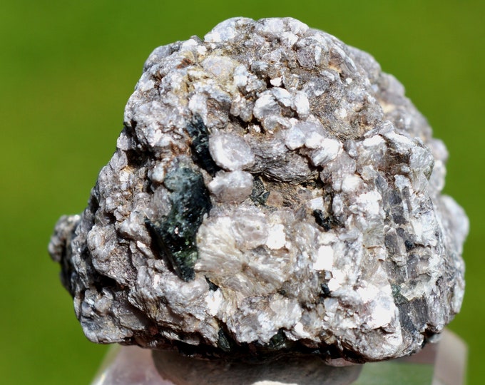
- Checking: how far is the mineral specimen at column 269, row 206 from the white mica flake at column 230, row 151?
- 0.009 metres.
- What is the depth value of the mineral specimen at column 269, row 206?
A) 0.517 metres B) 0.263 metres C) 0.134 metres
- C
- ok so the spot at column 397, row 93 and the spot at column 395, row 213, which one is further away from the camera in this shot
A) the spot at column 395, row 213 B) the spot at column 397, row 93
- B
